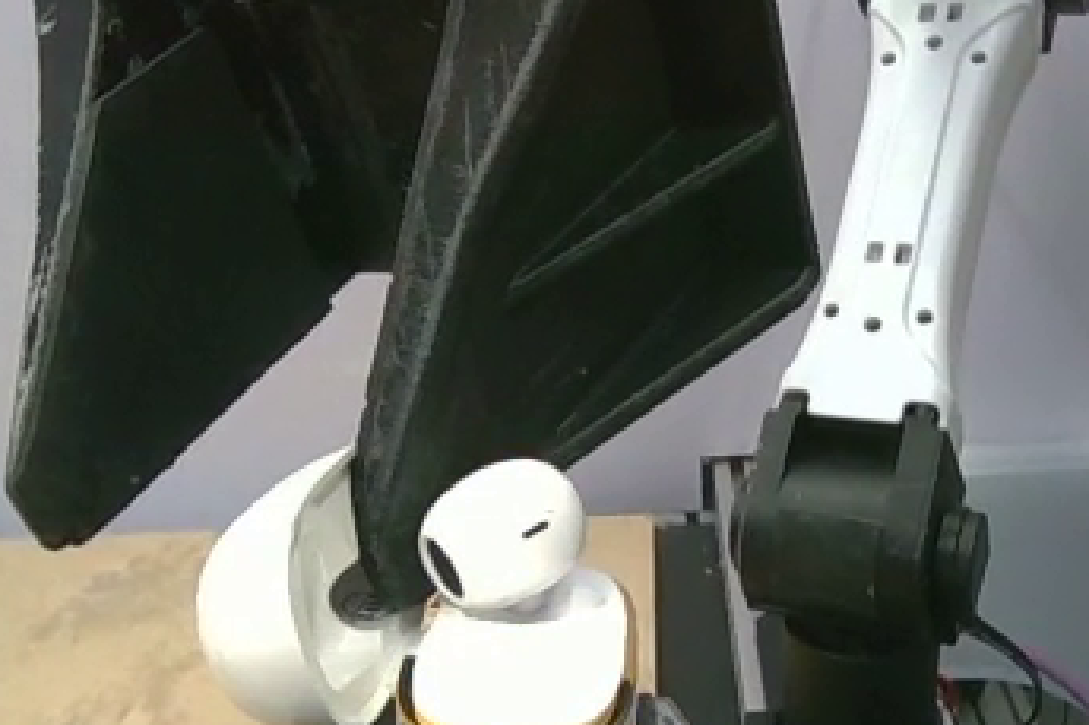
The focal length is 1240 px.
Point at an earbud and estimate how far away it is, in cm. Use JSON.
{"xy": [508, 533], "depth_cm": 12.7}
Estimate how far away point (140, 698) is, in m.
0.599
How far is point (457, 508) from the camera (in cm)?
12.9
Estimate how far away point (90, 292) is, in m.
0.172
